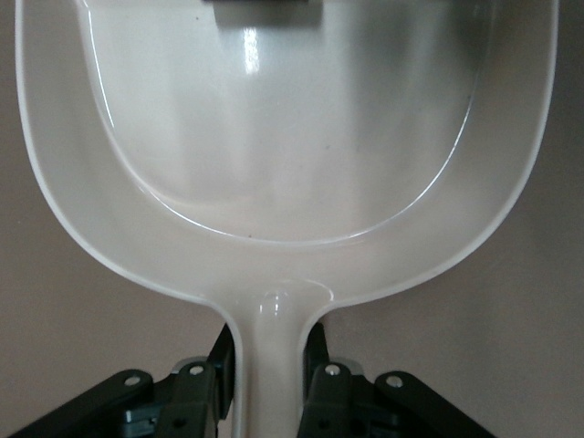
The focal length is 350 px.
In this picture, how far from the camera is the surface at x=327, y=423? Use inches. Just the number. 3.4
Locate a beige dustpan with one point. x=292, y=137
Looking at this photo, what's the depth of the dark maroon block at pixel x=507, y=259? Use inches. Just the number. not found
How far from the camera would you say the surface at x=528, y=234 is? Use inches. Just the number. 7.6
